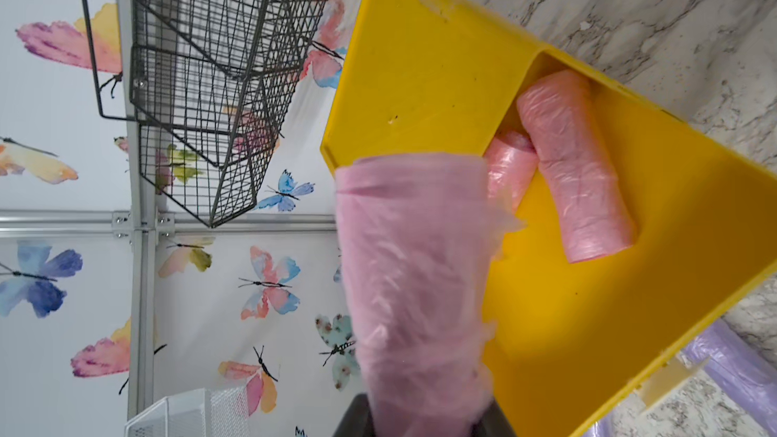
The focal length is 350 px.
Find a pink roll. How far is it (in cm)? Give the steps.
Pixel: (556, 105)
Opposite edges: (547, 76), (604, 255)
Span in pixels = √((604 − 547)² + (255 − 76)²) = 188 px
Real span ≈ 10.1 cm
Distance = focal length × real span ÷ span in pixels = 350 × 10.1 ÷ 188 = 18.8 cm
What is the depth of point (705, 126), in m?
0.299
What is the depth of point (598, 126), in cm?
20.3
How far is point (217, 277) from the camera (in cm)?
68.8
